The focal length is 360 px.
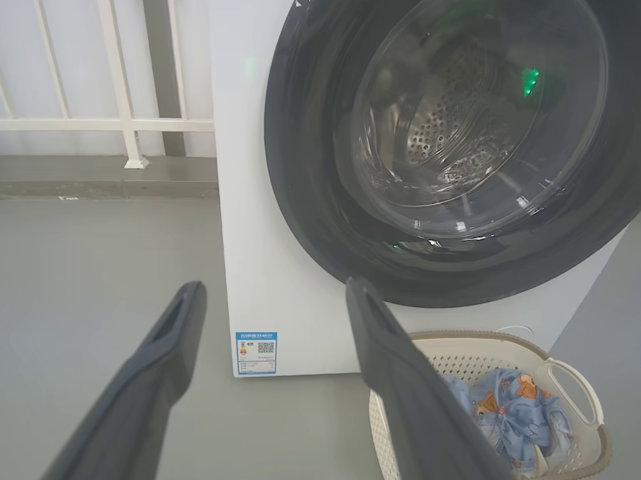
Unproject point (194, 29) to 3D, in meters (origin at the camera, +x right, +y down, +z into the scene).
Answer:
(-0.346, -0.582, 0.938)

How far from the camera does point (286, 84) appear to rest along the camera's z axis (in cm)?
33.8

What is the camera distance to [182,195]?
1111mm

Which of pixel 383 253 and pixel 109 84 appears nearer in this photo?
pixel 383 253

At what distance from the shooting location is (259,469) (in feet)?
1.69

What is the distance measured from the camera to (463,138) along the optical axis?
0.48 meters

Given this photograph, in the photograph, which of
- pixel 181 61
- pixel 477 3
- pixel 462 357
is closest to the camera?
pixel 477 3

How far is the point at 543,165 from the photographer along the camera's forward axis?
19.24 inches

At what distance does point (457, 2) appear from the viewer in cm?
35.2

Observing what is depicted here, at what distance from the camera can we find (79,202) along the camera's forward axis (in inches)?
41.96

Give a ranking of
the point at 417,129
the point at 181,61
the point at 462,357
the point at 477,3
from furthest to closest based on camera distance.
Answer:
the point at 181,61, the point at 462,357, the point at 417,129, the point at 477,3

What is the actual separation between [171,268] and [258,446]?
472 mm

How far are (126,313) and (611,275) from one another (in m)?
1.21

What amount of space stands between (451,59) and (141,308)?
0.70 metres

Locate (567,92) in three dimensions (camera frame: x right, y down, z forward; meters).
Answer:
(0.288, -0.173, 0.438)

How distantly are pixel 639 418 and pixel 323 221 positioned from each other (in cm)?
67.1

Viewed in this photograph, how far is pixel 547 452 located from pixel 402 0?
585 millimetres

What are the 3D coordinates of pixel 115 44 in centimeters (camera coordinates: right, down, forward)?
(-56.4, -54.2, 91.8)

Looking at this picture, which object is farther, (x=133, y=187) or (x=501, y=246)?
(x=133, y=187)

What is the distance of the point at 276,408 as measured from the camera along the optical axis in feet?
1.95

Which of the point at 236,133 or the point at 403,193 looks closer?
the point at 236,133

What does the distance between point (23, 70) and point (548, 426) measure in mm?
1463

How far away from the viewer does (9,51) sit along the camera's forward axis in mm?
909
